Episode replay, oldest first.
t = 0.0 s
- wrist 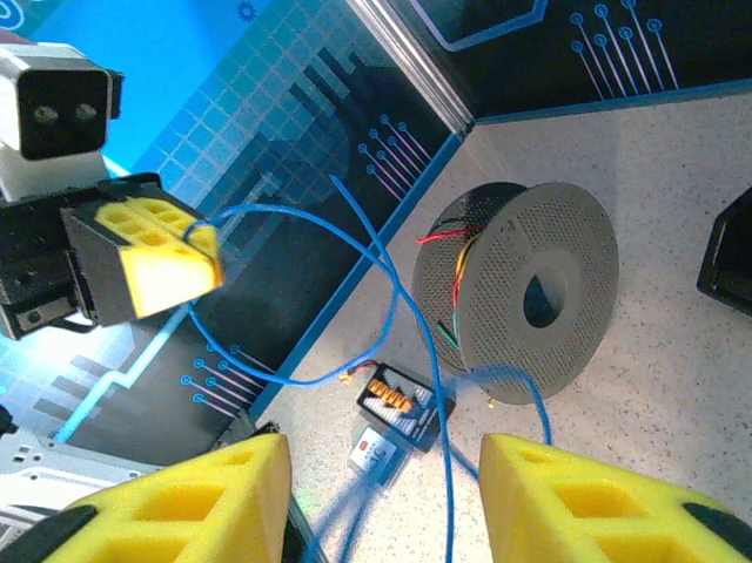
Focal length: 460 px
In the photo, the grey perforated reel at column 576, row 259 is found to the right of the gripper.
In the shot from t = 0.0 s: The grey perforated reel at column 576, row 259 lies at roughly 41 centimeters from the camera.
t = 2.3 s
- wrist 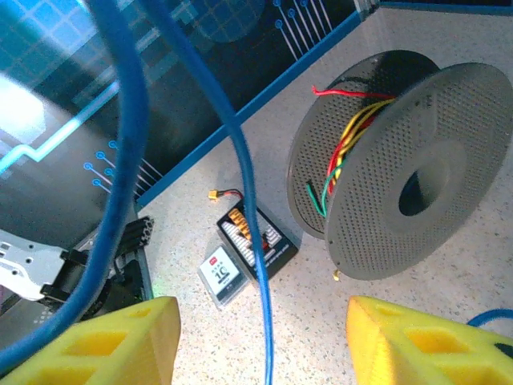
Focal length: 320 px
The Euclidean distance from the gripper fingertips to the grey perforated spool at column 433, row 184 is 25 centimeters.
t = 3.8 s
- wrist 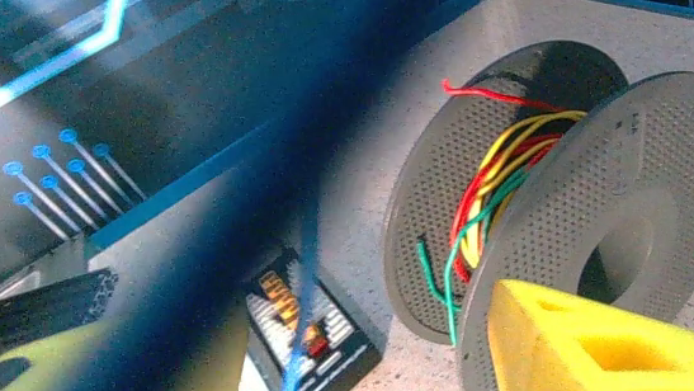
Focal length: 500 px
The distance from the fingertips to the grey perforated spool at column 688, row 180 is 22 centimeters.
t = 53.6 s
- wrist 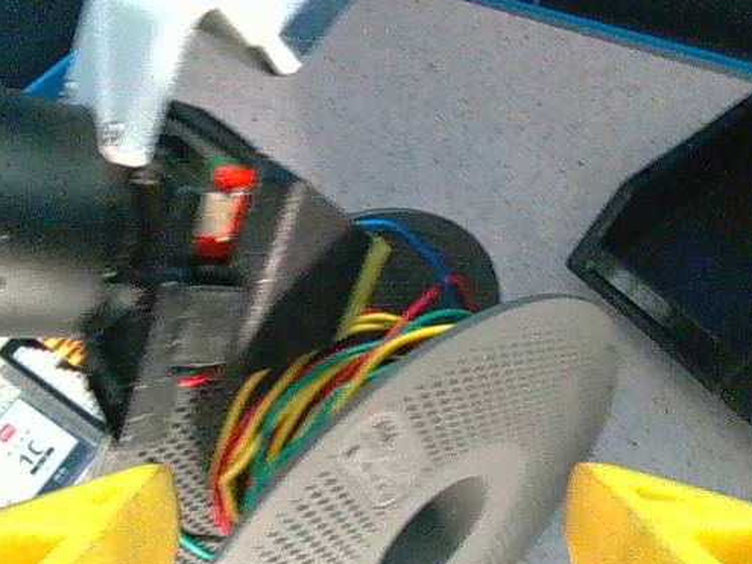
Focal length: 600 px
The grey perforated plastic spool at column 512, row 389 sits 10 centimeters from the gripper's fingertips.
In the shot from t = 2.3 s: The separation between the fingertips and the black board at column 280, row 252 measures 32 centimeters.
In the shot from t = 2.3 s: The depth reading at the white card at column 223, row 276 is 44 centimeters.
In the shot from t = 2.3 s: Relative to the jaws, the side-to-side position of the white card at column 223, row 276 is 5 centimeters left.
